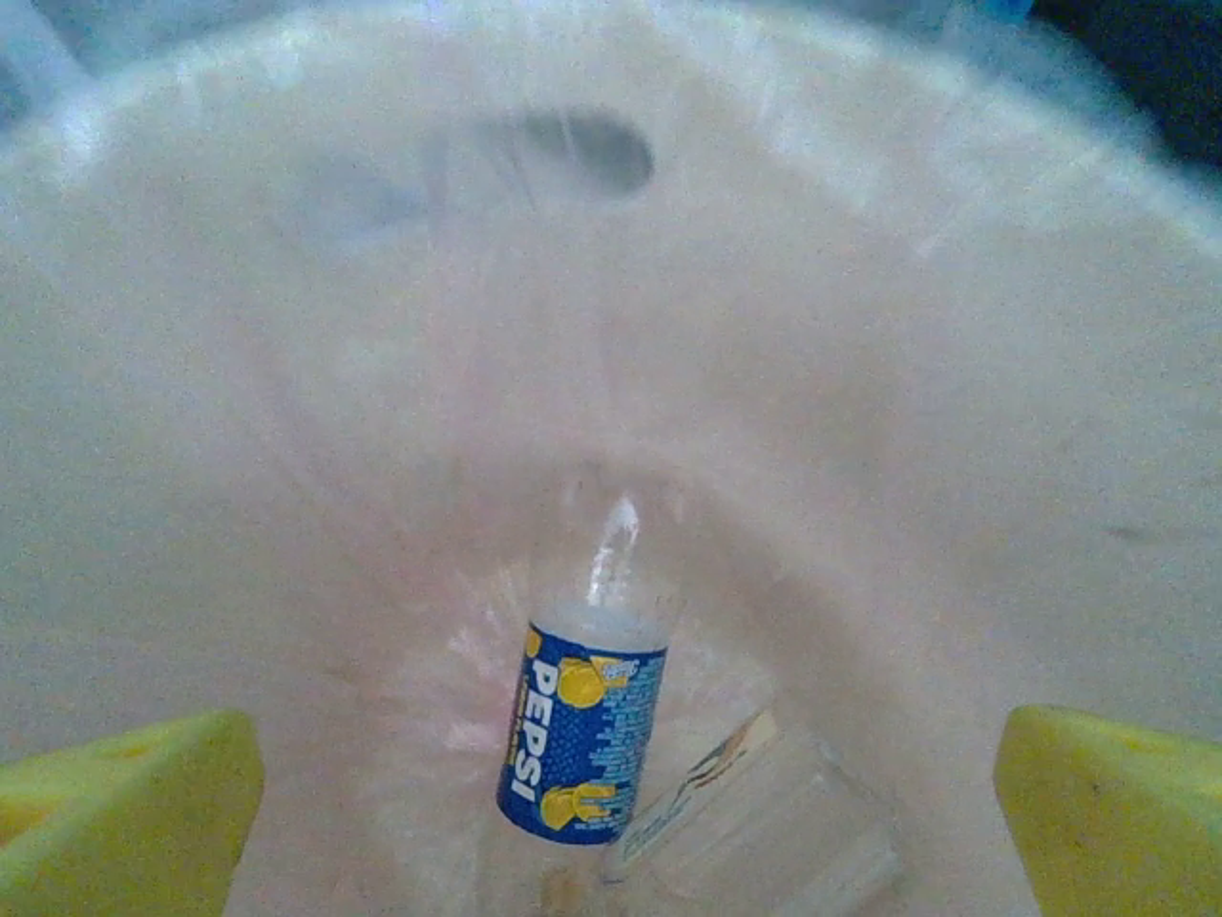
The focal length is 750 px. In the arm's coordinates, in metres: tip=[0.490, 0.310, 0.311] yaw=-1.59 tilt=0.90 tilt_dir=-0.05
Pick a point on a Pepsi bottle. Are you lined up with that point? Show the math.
Pepsi bottle: pixel (581, 736)
Where the gripper would land if lowered vertically: (610, 792)
Offset right in the picture: about -0.010 m
Offset up in the picture: about 0.020 m
Picture right, in the arm's axes = (cos(yaw), sin(yaw)) = (cos(-1.59), sin(-1.59)) = (-0.019, -1.000)
Picture up, in the arm's axes = (-sin(yaw), cos(yaw)) = (1.000, -0.019)
Move = offset right * picture right + offset up * picture up = -0.010 * (-0.019, -1.000) + 0.020 * (1.000, -0.019) = (0.020, 0.010) m
Goal = tip + move = (0.490, 0.310) + (0.020, 0.010) = (0.510, 0.320) m
Distance to move = sqrt(0.020^2 + 0.010^2) = 0.022 m
Lined up (within 0.02 m)? 0.022 >= 0.02, so no
